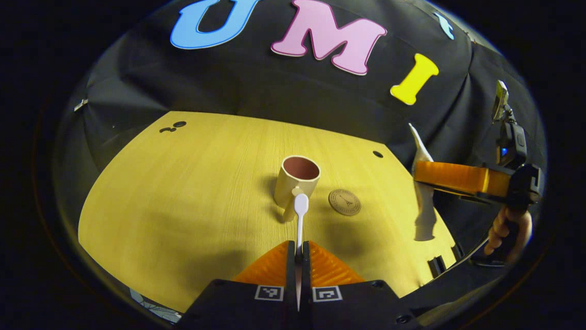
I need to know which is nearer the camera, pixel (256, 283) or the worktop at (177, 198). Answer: pixel (256, 283)
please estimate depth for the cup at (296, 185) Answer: approximately 27.8 cm
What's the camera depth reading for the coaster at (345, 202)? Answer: approximately 38.9 cm
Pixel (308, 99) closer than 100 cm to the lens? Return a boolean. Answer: true
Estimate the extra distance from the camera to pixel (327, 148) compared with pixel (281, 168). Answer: approximately 31.5 cm
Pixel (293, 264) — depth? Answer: approximately 9.3 cm
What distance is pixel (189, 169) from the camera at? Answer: approximately 35.7 cm
